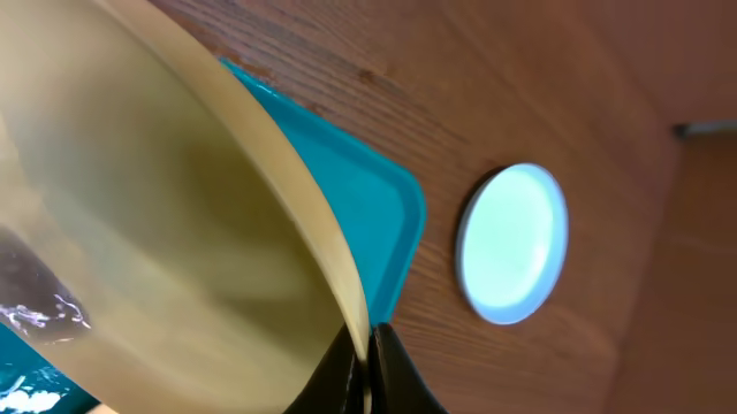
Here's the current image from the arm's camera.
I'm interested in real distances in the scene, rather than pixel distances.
**Question:** How far apart, point to point, are pixel (336, 381) and pixel (587, 376)?
**Answer:** Roughly 67.9 centimetres.

**Question:** How far apart, point to point, are pixel (363, 339) and pixel (668, 25)?
**Answer:** Roughly 64.2 centimetres.

**Question:** How far apart, point to point, are pixel (160, 259) and pixel (717, 183)?
**Answer:** Roughly 81.2 centimetres.

**Question:** I want to know how far pixel (717, 183) is from the camera.
**Answer:** Pixel (717, 183) sits about 60.9 centimetres away.

**Question:** Find the depth of pixel (668, 25).
**Answer:** 49.5 centimetres or so.

**Question:** What's the depth of pixel (363, 339) in this frame?
**Answer:** Its depth is about 7.7 centimetres.

**Question:** Give the depth of pixel (160, 259) relative to the camera.
**Answer:** About 12.5 centimetres.

